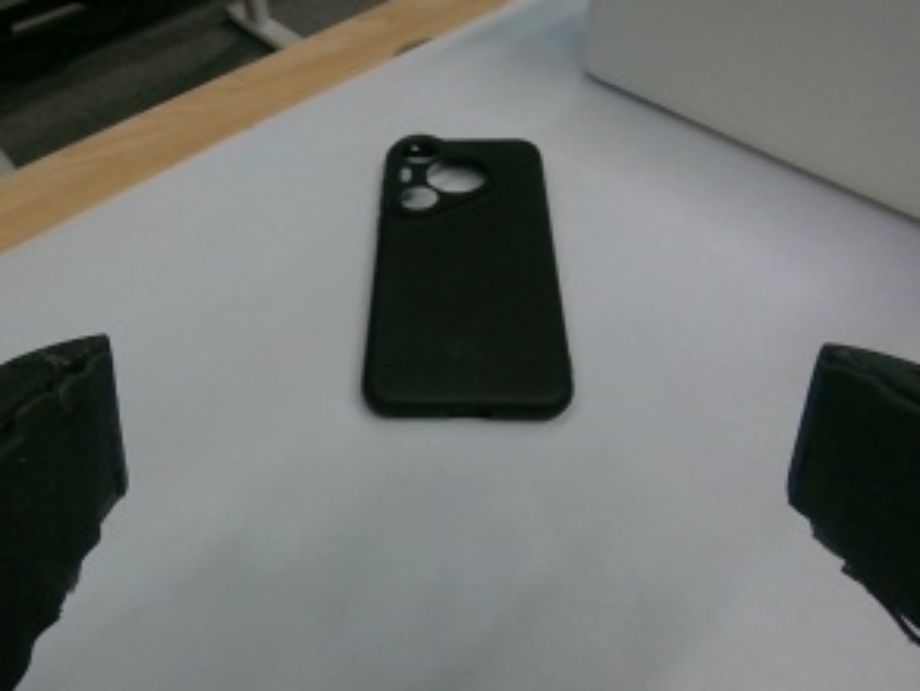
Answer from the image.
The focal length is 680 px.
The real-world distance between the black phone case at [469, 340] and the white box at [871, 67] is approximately 0.20m.
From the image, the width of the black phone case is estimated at 0.07m.
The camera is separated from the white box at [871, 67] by 0.27m.
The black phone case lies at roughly 0.26m from the camera.
